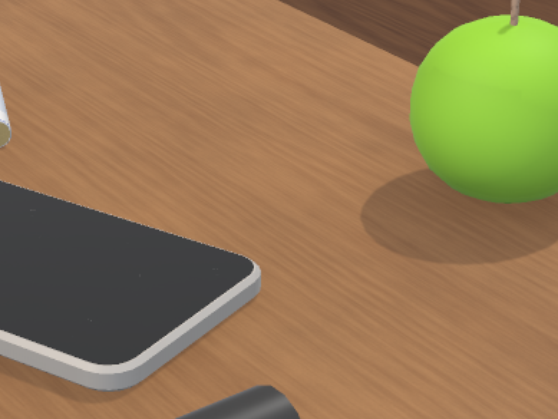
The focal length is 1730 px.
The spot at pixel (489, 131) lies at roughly 53.0 centimeters from the camera.
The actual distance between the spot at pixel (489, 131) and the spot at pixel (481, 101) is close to 1.0 centimeters.
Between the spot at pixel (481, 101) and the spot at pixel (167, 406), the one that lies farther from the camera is the spot at pixel (481, 101).
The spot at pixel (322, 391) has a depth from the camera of 46.1 centimeters.
